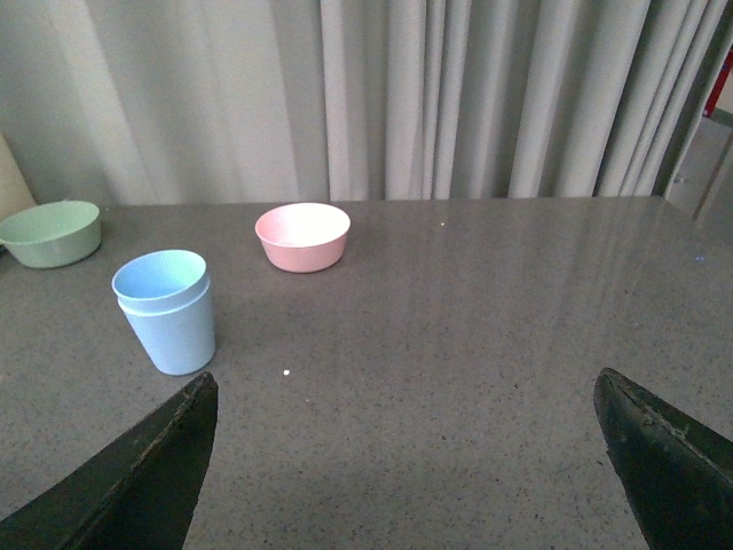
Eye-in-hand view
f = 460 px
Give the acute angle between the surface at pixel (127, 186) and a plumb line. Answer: 5 deg
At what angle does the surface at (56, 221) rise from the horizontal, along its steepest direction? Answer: 36 deg
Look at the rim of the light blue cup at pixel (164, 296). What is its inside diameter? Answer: 0.069 metres
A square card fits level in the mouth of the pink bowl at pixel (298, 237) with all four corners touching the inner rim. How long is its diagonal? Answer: 0.116 metres
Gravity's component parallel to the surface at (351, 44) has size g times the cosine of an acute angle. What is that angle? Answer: 1 deg
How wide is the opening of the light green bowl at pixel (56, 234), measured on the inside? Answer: 0.108 metres
